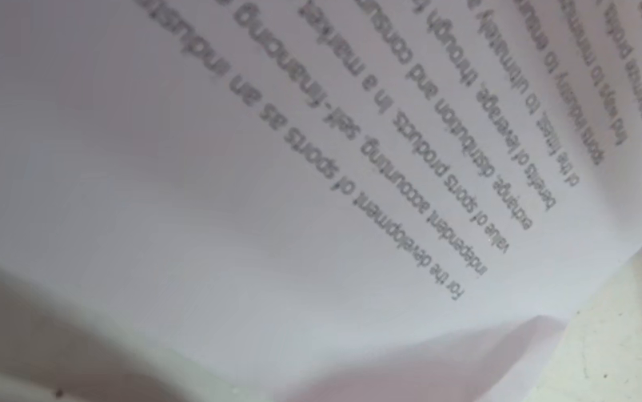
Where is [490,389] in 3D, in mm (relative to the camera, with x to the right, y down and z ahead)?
(44, 46, 134)

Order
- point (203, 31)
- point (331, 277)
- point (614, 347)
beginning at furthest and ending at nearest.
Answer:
point (614, 347)
point (331, 277)
point (203, 31)

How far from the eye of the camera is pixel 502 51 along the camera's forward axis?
0.267 feet

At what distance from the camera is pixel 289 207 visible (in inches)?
3.42

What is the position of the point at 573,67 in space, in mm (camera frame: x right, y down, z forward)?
(44, -22, 87)

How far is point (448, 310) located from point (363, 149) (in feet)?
0.146

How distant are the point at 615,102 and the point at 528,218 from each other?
2.7 cm

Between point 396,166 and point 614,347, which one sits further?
point 614,347

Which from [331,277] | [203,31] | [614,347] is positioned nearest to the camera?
[203,31]

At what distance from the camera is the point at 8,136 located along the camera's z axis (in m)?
0.072

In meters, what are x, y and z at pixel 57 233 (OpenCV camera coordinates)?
(-0.032, 0.004, 0.080)

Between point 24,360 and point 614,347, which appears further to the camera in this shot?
point 614,347

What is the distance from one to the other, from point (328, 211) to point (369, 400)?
51mm

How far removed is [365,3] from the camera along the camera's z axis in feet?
0.238

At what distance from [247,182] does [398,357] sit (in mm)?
54

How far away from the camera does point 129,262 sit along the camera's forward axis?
0.085m

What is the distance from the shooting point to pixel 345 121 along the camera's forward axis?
0.081 meters

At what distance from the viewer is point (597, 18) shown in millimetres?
82

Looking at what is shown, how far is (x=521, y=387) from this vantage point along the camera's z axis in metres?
0.139

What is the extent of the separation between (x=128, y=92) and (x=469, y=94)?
0.154ft

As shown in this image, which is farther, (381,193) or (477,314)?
(477,314)

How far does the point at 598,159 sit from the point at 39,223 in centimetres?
9.2

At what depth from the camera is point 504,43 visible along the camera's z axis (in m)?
0.081
